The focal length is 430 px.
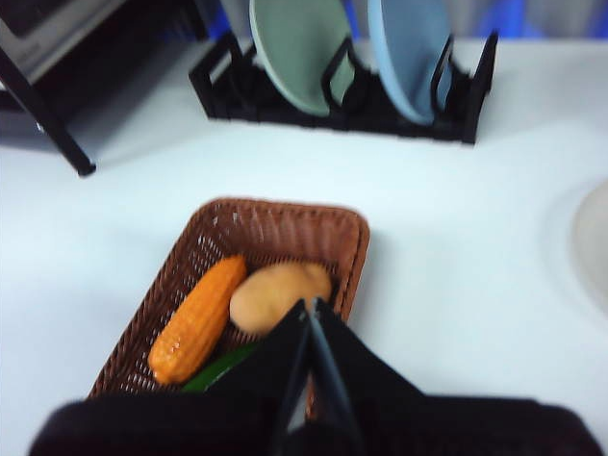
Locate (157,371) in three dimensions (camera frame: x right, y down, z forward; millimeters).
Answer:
(-125, 122, 372)

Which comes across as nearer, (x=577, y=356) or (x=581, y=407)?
(x=581, y=407)

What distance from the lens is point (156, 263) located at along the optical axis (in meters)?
0.524

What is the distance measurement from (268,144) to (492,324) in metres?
0.381

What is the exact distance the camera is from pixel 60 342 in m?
0.482

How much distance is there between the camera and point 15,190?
68.3 cm

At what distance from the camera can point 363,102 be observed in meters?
0.605

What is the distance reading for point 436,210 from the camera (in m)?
0.487

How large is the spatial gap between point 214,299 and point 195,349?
0.155 ft

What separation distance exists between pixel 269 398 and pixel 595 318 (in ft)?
1.321

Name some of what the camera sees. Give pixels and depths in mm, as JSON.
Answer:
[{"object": "corn", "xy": [198, 319], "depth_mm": 389}, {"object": "potato", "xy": [281, 296], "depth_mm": 364}]

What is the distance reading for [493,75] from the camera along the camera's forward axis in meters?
0.612

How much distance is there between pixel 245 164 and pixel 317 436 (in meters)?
0.543

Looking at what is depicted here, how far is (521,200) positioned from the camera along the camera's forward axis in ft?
1.543

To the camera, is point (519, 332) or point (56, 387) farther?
point (56, 387)

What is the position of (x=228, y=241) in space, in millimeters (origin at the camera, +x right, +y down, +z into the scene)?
(-85, 16, 487)

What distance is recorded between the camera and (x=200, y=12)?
82.8 cm

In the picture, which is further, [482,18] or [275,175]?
[482,18]
